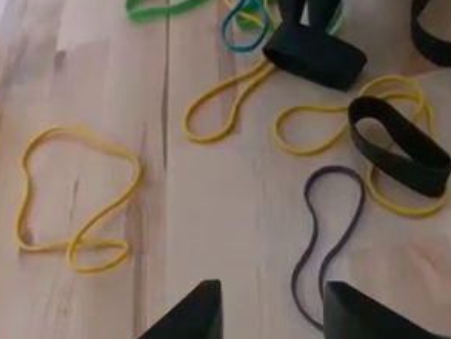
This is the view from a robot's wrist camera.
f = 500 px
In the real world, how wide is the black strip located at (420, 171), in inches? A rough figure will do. 1 inch
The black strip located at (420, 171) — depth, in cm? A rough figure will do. 21 centimeters
